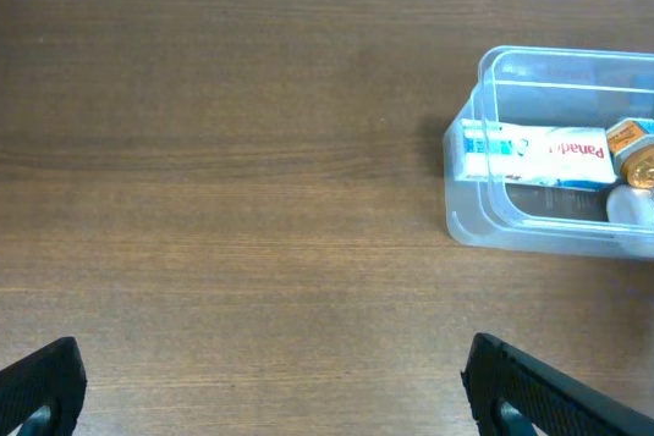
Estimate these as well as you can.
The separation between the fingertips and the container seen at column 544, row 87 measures 0.32 meters.
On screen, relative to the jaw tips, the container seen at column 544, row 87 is higher.
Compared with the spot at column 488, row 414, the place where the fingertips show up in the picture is higher.
